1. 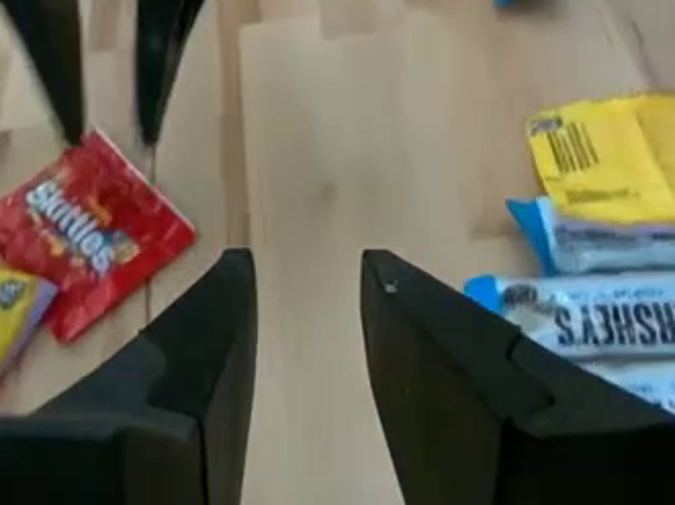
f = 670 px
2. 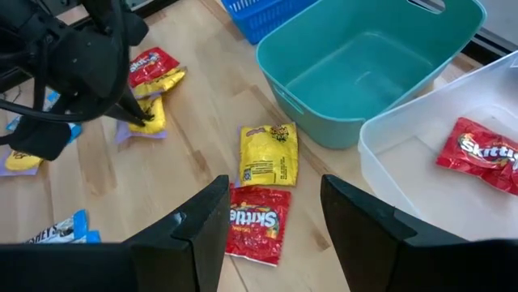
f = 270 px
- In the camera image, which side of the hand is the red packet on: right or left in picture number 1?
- Left
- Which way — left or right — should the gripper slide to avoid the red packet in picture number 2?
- Left
